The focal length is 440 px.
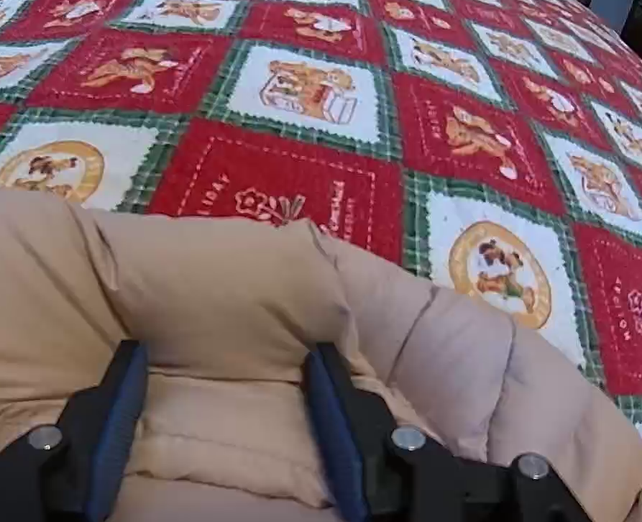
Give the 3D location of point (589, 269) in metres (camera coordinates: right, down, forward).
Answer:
(0.135, 0.006, 0.190)

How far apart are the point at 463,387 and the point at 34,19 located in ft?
1.170

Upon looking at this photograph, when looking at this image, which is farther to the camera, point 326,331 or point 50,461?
point 326,331

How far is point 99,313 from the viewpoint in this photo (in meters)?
0.102

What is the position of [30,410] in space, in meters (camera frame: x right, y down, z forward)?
(-0.066, 0.037, 0.083)

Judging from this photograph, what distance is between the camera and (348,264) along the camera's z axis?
13.1cm

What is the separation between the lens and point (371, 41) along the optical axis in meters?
0.285

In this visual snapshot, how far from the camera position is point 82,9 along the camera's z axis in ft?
0.856

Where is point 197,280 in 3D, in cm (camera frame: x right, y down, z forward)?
(-3.1, 0.5, 10.9)

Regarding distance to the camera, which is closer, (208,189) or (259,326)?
(259,326)

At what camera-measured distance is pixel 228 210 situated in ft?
0.529

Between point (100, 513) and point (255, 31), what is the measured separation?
280mm

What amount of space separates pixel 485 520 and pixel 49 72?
27.6 centimetres

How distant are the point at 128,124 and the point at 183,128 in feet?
0.088

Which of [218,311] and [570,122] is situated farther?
[570,122]

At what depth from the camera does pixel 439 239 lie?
178 mm

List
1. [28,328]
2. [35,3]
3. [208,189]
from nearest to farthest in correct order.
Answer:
1. [28,328]
2. [208,189]
3. [35,3]

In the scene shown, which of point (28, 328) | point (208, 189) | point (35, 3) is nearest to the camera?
point (28, 328)

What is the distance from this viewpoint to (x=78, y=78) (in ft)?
0.657

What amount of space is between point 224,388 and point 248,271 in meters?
0.031

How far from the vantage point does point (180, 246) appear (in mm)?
111

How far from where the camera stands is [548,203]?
213 millimetres

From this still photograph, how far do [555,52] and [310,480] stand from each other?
484 mm
